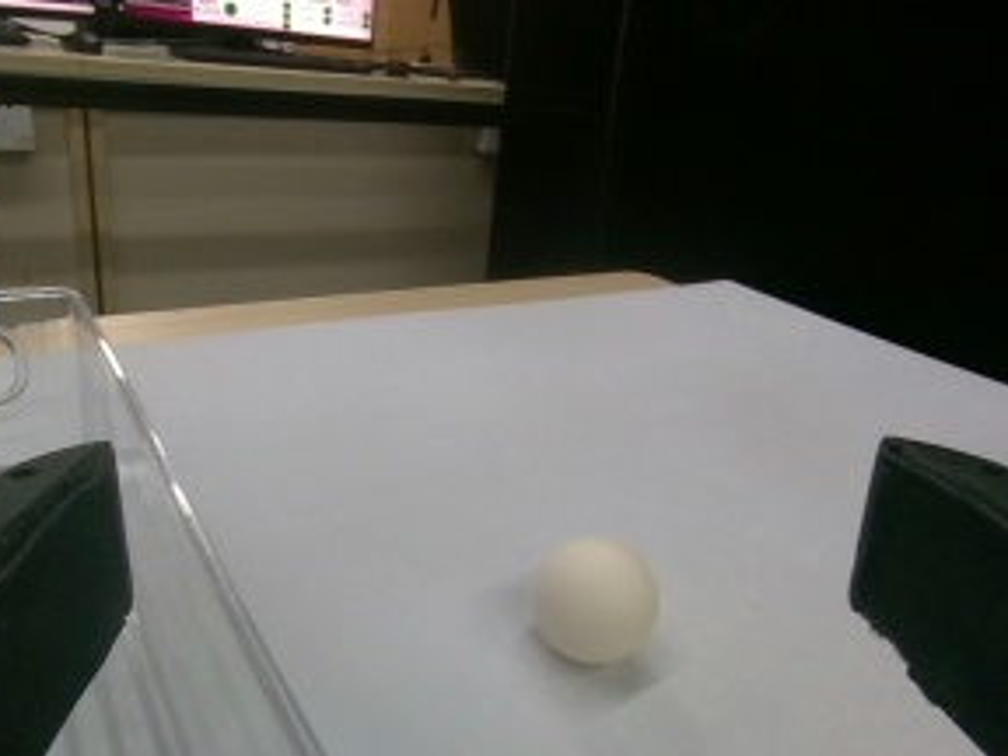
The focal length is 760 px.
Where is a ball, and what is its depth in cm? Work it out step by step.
Pixel: (596, 600)
Edge pixels: (593, 537), (593, 666)
Apparent size = 666 − 537 = 129 px
Physical size ≈ 3.9 cm
Distance = focal length × physical size / apparent size = 760 × 3.9 / 129 = 23.0 cm
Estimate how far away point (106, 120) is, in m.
1.336
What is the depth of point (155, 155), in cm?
140.4
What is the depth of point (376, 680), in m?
0.224
